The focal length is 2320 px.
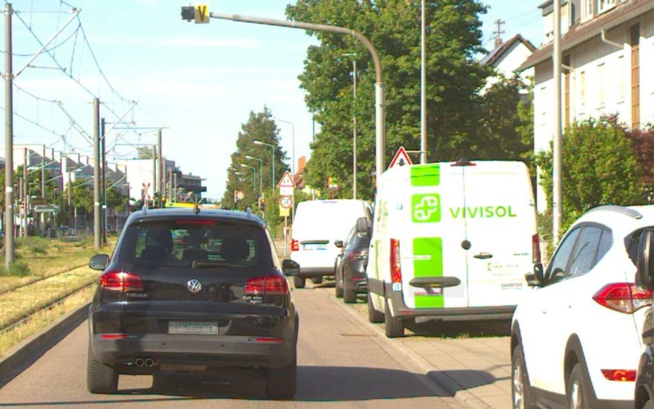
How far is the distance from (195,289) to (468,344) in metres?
9.23

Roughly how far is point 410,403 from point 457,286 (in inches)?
379

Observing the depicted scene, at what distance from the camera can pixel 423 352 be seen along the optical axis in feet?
90.5

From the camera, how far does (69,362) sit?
2415 centimetres

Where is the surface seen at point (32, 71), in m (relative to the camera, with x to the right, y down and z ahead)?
(-7.80, -3.50, 61.13)

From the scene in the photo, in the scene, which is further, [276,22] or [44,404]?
[276,22]

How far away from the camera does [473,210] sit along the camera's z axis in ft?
97.2

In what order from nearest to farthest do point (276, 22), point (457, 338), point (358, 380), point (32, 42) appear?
point (358, 380), point (457, 338), point (276, 22), point (32, 42)

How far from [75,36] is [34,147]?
3149 mm

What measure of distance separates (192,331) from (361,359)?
6.98m

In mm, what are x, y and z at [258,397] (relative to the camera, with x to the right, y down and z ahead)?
(-611, 1691, 20413)

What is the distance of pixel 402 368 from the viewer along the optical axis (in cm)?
2475

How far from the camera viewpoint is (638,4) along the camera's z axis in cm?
6856

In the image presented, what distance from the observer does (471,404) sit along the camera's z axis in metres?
20.7

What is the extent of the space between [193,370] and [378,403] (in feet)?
5.73

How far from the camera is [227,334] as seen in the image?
19.1 metres

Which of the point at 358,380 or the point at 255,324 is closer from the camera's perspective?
the point at 255,324

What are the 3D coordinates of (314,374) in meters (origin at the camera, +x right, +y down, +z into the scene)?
(-0.13, 1.70, 23.36)

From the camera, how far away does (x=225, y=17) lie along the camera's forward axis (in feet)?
153

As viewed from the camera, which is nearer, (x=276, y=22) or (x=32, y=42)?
(x=276, y=22)

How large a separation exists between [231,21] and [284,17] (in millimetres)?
1107

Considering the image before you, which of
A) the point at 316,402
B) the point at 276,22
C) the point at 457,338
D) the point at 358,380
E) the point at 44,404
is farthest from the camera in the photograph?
the point at 276,22

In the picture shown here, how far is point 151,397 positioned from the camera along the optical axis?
20.0m
